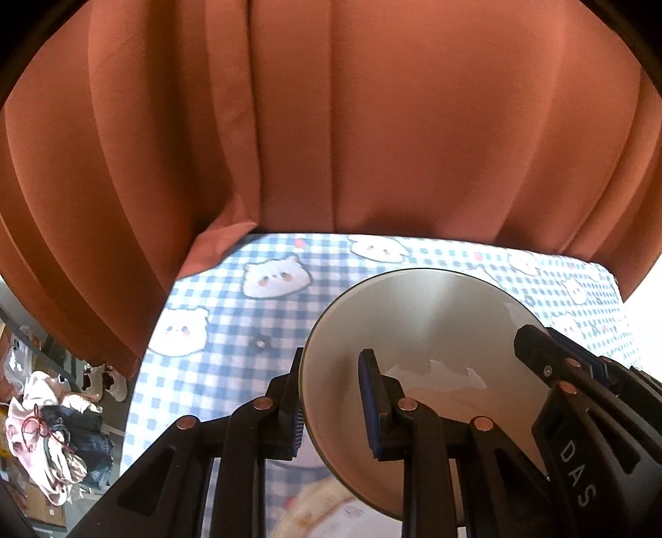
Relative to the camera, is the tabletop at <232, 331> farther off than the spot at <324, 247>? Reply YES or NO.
NO
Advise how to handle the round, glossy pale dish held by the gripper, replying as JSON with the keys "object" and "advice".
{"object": "round, glossy pale dish", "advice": "Hold it firmly but gently by the rim, keep it steady, and lower it slowly so it doesn't slip or chip."}
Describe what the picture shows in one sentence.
A black gripper holds a round, glossy pale dish above a checked cloth with cartoon animal faces, with a rust-orange curtain hanging behind.
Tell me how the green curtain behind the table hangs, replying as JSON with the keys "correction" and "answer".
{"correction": "The curtain is rust-orange, not green.", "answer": "It hangs in loose vertical folds behind the table."}
